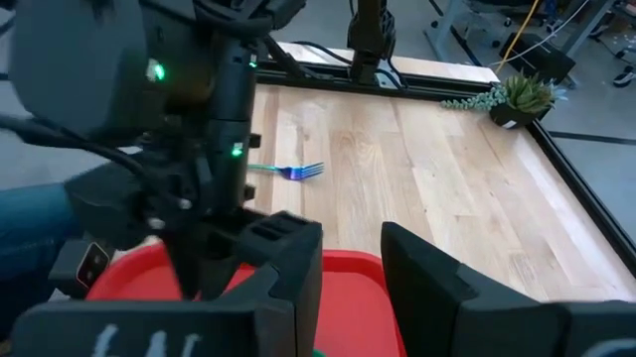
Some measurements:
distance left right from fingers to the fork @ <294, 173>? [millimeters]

49 to the left

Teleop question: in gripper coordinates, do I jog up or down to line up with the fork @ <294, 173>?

down

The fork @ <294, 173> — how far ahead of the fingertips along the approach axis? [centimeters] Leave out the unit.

37.8

